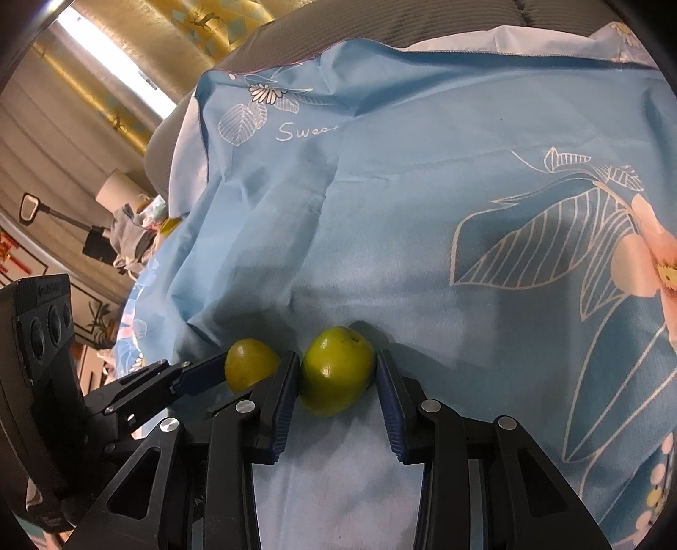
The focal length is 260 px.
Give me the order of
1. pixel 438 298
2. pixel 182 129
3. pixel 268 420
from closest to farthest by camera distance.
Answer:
1. pixel 268 420
2. pixel 438 298
3. pixel 182 129

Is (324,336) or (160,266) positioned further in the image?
(160,266)

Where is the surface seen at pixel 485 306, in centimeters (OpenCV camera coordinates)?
(6.5, 0.7, 10.2)

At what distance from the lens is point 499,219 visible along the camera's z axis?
97 mm

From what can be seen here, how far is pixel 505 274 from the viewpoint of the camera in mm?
96

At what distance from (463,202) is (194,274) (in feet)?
0.91

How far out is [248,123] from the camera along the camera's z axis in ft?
1.02

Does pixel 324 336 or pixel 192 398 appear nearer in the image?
pixel 324 336

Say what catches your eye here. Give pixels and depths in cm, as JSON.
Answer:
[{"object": "green fruit", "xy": [337, 370], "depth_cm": 10.6}]

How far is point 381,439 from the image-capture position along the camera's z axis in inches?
4.26

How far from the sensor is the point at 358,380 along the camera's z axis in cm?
10.7

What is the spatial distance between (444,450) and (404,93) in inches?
13.97

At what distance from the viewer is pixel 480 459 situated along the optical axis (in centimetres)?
6.2

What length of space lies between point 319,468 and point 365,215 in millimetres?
152

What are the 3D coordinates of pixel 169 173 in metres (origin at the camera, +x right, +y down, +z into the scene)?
(-0.340, -0.236, 0.410)

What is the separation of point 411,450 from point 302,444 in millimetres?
84

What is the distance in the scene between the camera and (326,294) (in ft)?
0.44

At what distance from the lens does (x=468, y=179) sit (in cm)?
14.2
